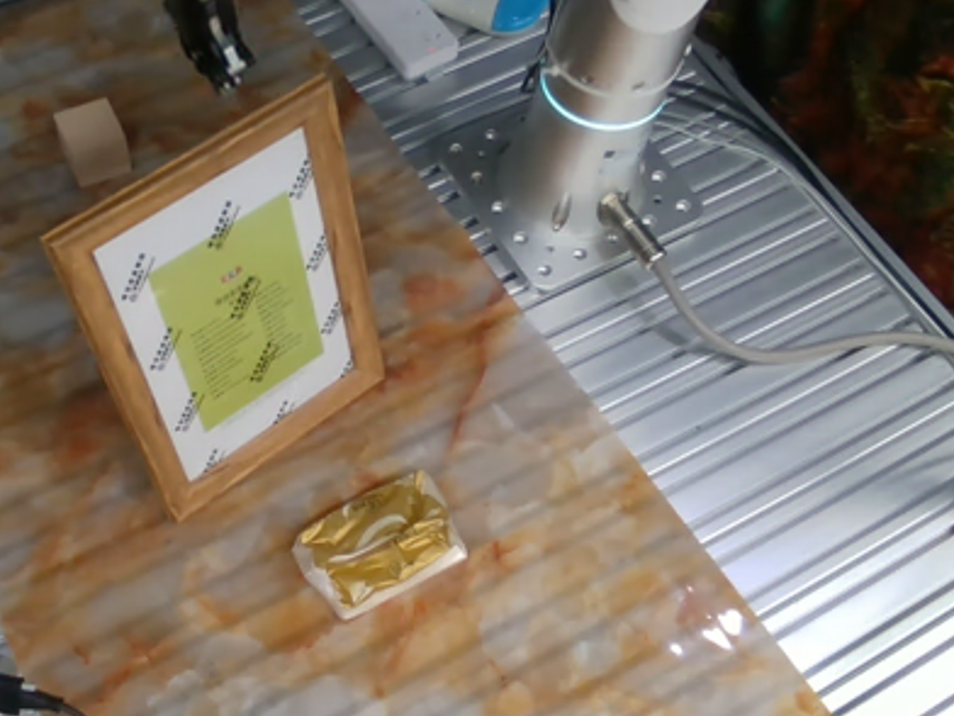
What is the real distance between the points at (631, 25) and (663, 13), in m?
0.027
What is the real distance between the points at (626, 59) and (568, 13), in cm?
6.8
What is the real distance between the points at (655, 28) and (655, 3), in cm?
3.2
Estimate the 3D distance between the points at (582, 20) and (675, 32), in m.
0.080
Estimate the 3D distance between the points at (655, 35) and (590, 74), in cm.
7.1
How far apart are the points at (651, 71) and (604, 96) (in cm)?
4.6
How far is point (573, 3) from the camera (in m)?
1.000
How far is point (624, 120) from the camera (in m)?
1.071
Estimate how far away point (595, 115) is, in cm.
106.7
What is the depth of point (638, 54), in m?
0.994
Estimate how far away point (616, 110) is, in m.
1.057
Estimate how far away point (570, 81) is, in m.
1.049
